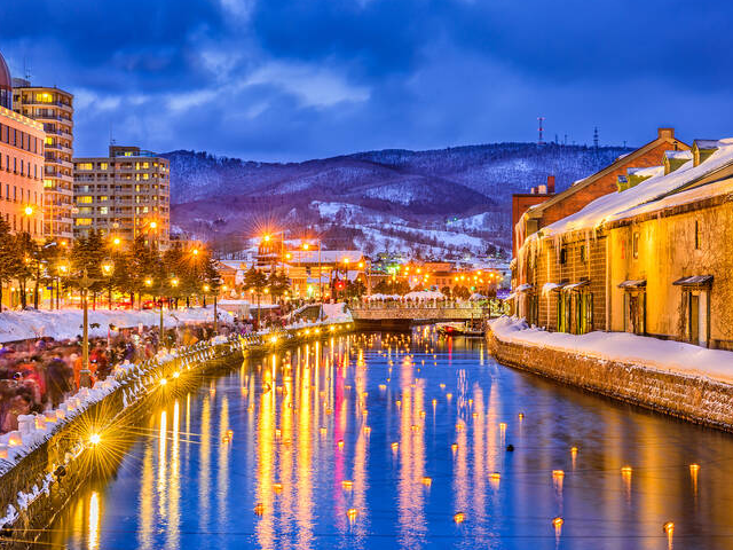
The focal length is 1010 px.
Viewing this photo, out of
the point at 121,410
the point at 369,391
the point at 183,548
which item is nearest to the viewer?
the point at 183,548

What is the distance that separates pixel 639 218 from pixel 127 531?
29398 mm

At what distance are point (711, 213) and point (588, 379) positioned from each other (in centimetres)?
1218

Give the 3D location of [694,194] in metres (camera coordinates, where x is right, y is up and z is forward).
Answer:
(12.06, 2.97, 37.10)

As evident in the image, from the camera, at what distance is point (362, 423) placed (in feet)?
125

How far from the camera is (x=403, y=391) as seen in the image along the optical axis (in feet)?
169

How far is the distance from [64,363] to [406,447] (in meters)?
16.1

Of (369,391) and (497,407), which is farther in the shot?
(369,391)

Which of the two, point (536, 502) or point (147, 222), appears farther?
point (147, 222)

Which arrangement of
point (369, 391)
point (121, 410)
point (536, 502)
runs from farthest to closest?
point (369, 391) > point (121, 410) > point (536, 502)

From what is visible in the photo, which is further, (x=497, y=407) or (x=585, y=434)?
(x=497, y=407)

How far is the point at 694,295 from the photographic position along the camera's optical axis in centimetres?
3894

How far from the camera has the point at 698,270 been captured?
38.3 m

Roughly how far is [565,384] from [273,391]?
47.6ft

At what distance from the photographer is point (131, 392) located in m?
36.2

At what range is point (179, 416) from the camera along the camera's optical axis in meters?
39.2

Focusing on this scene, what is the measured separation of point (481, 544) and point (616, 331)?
31.7m

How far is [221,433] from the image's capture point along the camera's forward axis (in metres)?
34.5

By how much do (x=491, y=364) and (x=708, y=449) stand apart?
40.4 meters

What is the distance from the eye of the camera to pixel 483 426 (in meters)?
37.3

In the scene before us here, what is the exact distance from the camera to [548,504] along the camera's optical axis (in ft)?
77.3

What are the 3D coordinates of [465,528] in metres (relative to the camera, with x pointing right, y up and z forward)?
(2.08, -5.32, 21.21)

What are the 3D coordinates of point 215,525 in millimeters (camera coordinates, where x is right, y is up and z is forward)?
(-3184, -5288, 21289)
